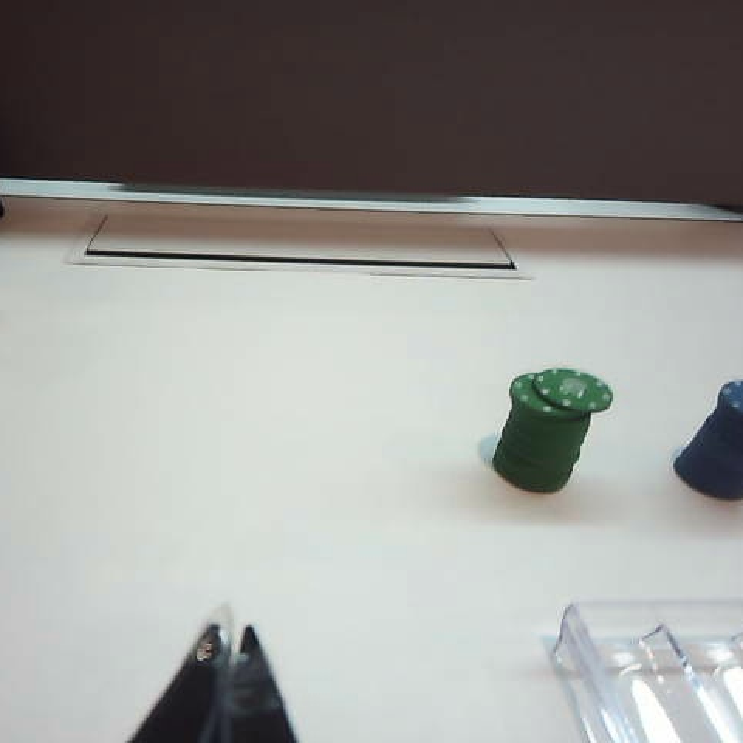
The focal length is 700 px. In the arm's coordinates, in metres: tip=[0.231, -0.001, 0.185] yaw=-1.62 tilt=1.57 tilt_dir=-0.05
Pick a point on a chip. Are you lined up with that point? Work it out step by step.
Chip: pixel (571, 390)
Where the gripper would land if lowered straight down: below the picture
Offset right in the picture: about 0.145 m
Offset up in the picture: about 0.242 m
Picture right, in the arm's axes = (cos(yaw), sin(yaw)) = (cos(-1.62), sin(-1.62)) = (-0.049, -0.999)
Picture up, in the arm's axes = (-sin(yaw), cos(yaw)) = (0.999, -0.049)
Move = offset right * picture right + offset up * picture up = 0.145 * (-0.049, -0.999) + 0.242 * (0.999, -0.049) = (0.235, -0.157) m
Goal = tip + move = (0.231, -0.001) + (0.235, -0.157) = (0.466, -0.158) m
Distance to move = sqrt(0.235^2 + (-0.157)^2) = 0.283 m
Lined up (within 0.02 m)? 0.283 >= 0.02, so no
